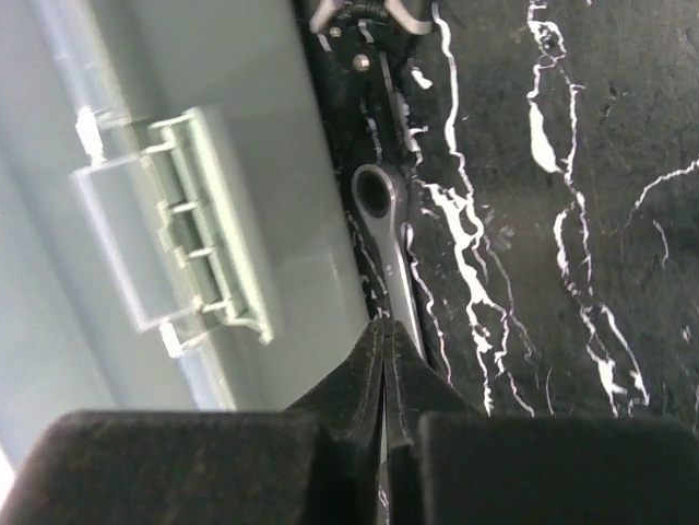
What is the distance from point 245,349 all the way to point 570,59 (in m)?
0.188

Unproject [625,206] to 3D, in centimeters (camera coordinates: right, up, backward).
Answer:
(9.8, 2.0, -16.0)

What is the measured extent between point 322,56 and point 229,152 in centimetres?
9.2

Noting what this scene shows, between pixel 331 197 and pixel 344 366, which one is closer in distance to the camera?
pixel 344 366

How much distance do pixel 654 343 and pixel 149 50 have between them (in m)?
0.232

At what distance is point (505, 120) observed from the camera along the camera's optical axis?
185 mm

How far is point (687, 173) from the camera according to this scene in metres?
0.140

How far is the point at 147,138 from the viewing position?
0.654ft

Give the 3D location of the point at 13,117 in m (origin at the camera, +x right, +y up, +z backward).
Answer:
(-0.129, 0.056, -0.193)

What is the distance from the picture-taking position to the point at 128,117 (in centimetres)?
19.4

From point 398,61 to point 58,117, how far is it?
0.141m

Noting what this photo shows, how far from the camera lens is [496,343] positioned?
9.16 inches

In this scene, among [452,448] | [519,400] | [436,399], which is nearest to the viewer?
[452,448]

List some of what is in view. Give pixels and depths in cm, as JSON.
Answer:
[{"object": "silver wrench", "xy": [391, 231], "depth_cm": 25.2}]

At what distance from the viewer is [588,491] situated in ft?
0.095

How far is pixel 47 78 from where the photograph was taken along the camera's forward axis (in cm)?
19.1

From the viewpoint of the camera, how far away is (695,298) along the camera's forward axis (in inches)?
5.97

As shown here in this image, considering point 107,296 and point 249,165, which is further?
point 249,165
